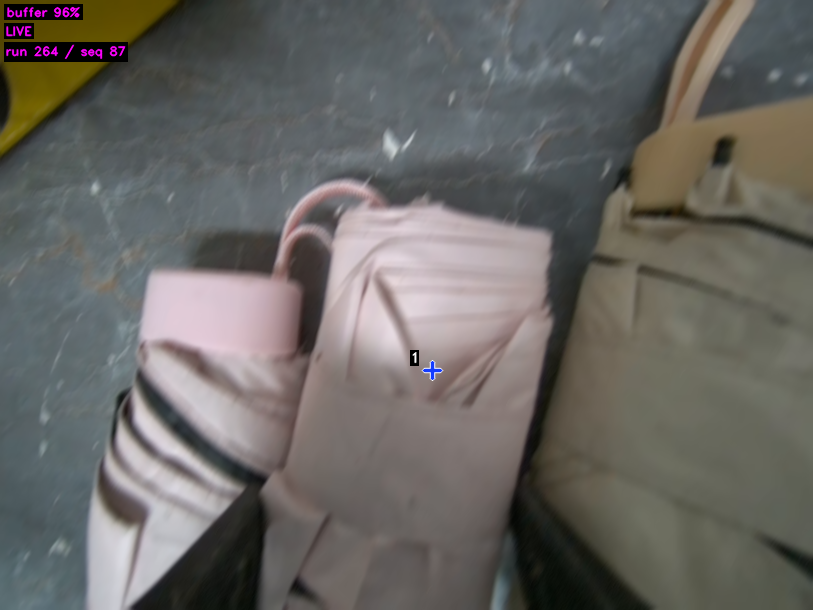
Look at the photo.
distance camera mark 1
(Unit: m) 0.080
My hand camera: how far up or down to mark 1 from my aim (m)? up by 0.039
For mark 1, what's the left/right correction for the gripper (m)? right by 0.008
